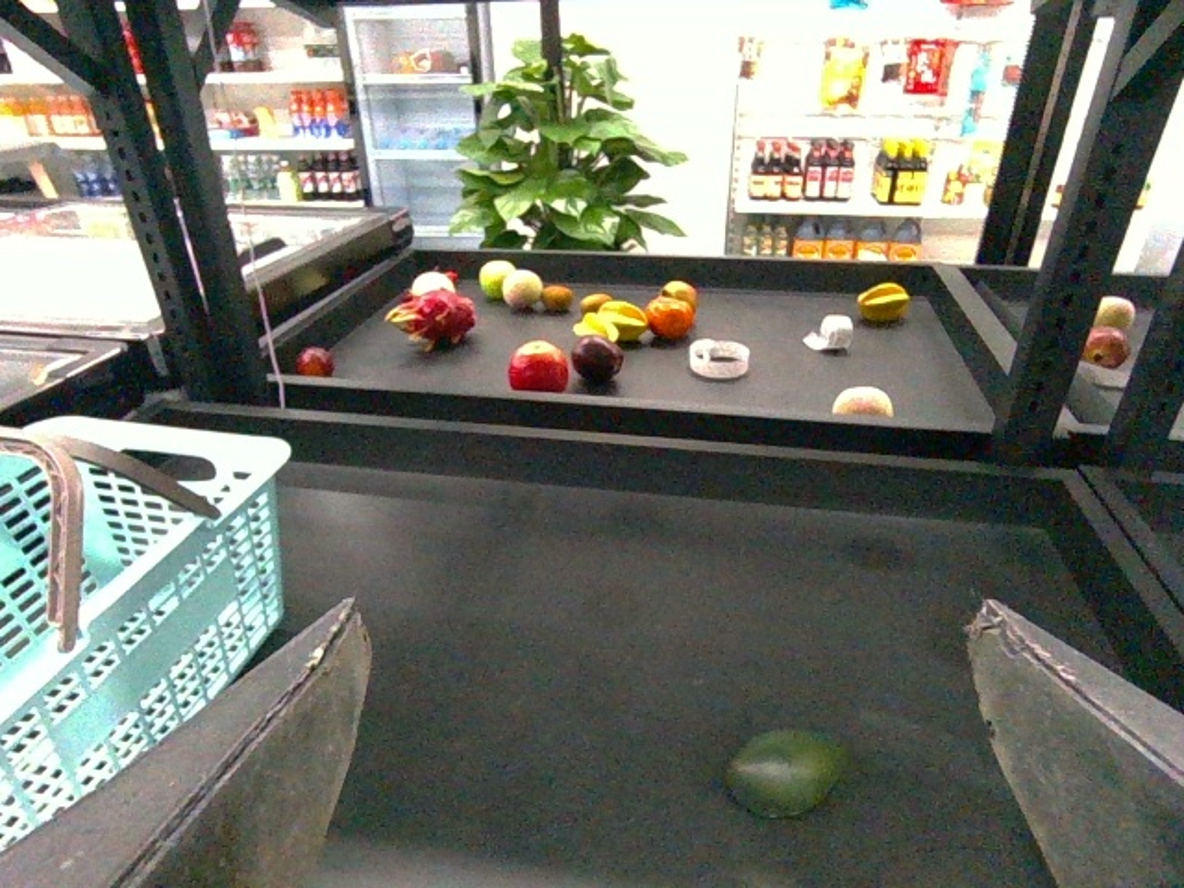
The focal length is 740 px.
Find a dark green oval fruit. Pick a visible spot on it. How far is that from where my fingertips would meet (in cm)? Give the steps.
Where the fingertips would meet: at (650, 618), depth ≈ 10.0 cm
Dark green oval fruit: at (787, 770), depth ≈ 53.1 cm
Forward = object depth − fingertip depth = 53.1 − 10.0 = 43.1 cm
Right of the fingertips ≈ 13.3 cm
Down from the fingertips ≈ 20.7 cm
Distance = √(forward² + right² + down²) = √(43.1² + 13.3² + 20.7²) = 49.6 cm
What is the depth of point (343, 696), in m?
0.089
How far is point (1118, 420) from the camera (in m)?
0.859
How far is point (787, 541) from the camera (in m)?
0.830
